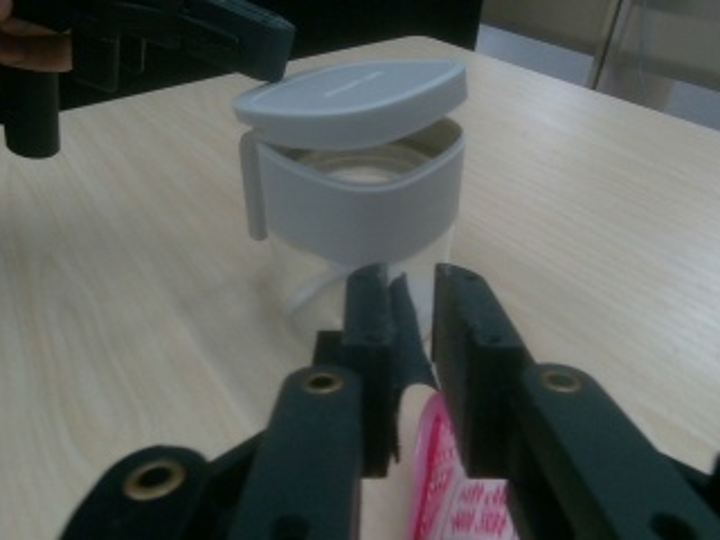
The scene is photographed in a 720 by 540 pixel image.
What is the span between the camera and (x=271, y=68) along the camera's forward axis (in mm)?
205

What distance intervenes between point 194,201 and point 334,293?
0.186m

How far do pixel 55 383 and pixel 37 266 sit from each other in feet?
0.326

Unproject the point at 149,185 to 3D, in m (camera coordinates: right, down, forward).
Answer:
(-0.157, -0.063, 0.365)

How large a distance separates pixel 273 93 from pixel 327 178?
55 millimetres

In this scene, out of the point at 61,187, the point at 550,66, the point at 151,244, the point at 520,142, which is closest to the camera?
the point at 151,244

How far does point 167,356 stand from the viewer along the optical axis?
0.793ft

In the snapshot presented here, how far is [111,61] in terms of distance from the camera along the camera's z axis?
191 mm

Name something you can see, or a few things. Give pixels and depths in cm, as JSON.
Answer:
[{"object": "bag", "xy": [439, 473], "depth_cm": 16.8}, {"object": "jar", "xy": [363, 203], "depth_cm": 17.1}]

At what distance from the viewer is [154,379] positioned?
0.758 feet

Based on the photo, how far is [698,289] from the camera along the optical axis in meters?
0.278

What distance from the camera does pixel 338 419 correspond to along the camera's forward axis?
0.200 ft

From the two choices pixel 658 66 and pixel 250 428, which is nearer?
pixel 250 428

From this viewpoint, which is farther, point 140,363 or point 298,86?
point 140,363

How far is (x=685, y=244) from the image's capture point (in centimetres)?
30.9

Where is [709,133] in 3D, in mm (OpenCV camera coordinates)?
(315, -123, 433)

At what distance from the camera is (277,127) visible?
0.601 feet

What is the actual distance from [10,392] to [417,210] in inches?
8.03
